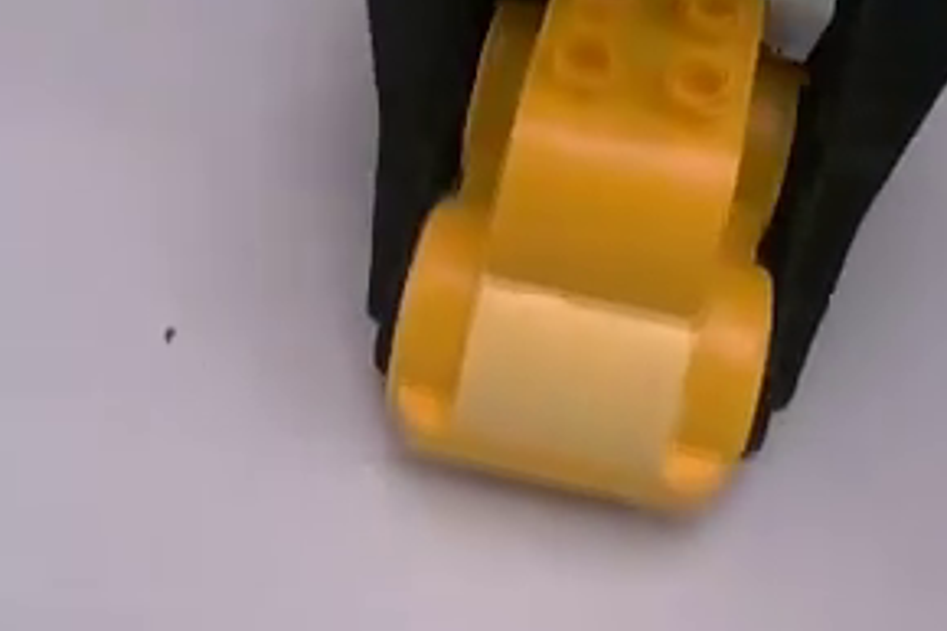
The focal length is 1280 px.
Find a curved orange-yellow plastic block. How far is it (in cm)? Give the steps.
Pixel: (586, 308)
Endpoints: (461, 187), (751, 253)
Size in pixels = √((751 − 461)² + (253 − 187)²) = 297 px
Real size ≈ 4.6 cm
Distance from the camera = focal length × real size / size in pixels = 1280 × 4.6 / 297 = 19.8 cm
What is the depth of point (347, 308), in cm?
22.5
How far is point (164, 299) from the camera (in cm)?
22.3
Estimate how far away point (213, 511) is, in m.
0.201
